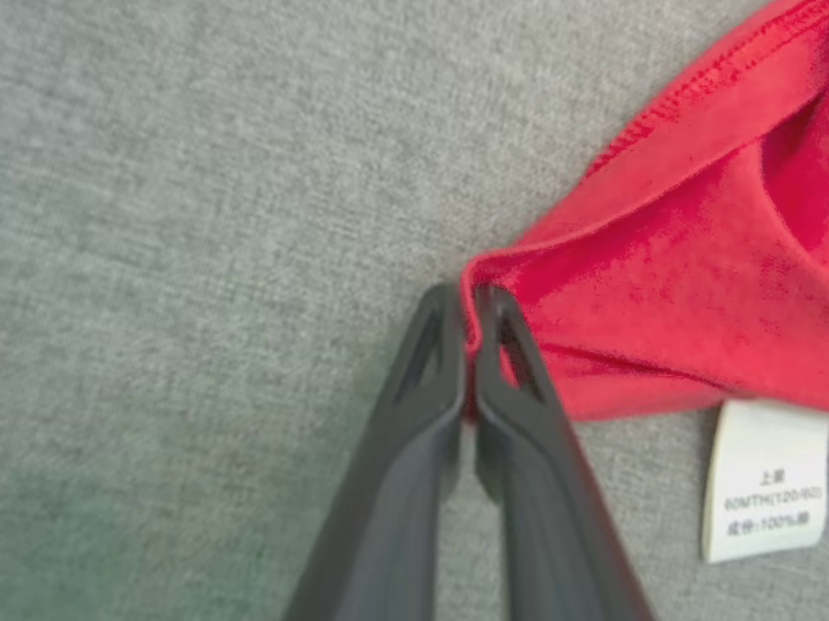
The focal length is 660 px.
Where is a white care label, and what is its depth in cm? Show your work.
Position in the image: (768, 481)
Opposite edges: (762, 554), (770, 402)
Size in pixels = √((770 - 762)² + (554 - 402)²) = 152 px
Actual size ≈ 2.8 cm
Depth = focal length × actual size / size in pixels = 660 × 2.8 / 152 = 12.2 cm
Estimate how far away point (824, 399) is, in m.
0.125
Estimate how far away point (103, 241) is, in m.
0.089
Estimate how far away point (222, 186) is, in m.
0.096
